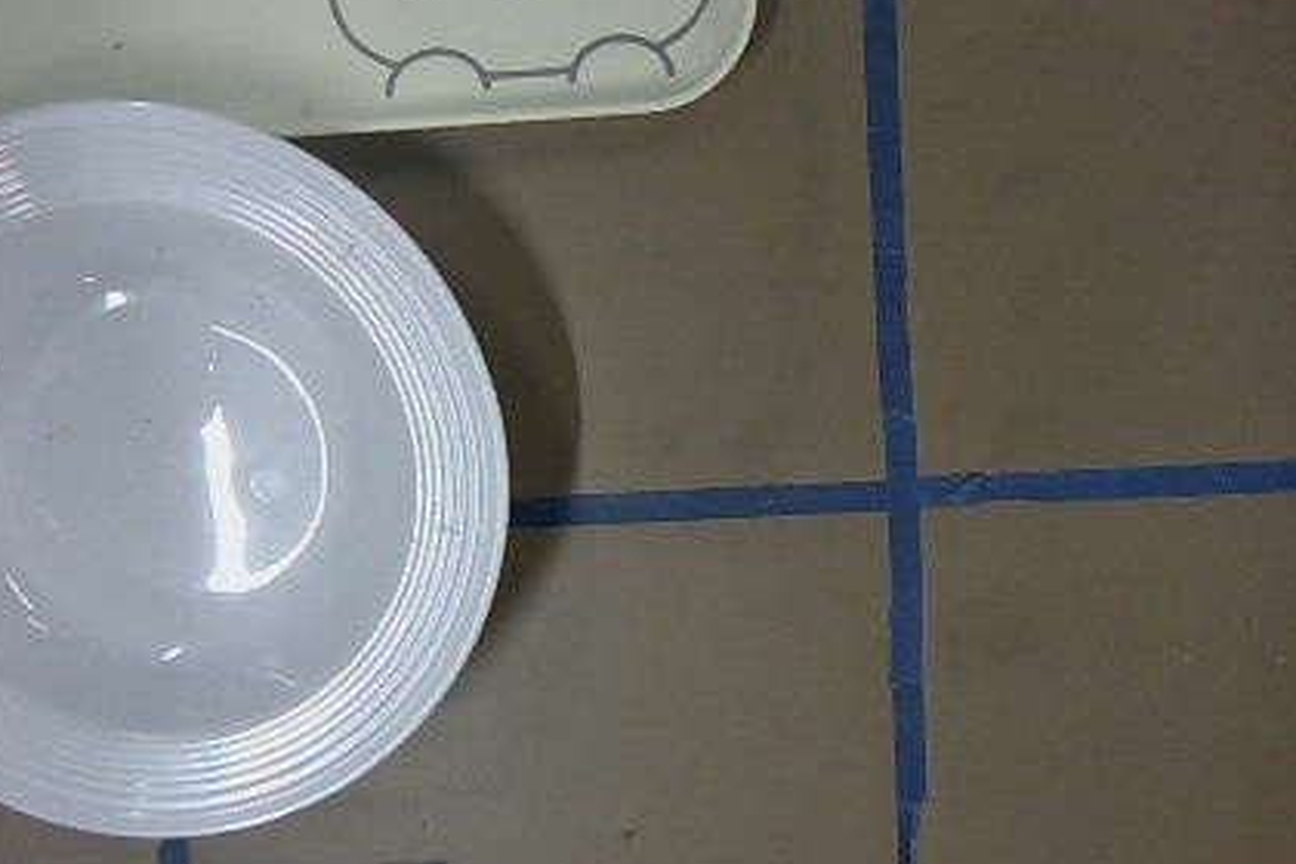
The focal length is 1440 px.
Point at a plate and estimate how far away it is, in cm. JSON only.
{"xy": [146, 461], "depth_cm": 45.1}
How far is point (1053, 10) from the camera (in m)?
0.426
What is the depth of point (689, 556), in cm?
45.7
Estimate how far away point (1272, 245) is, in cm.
43.5
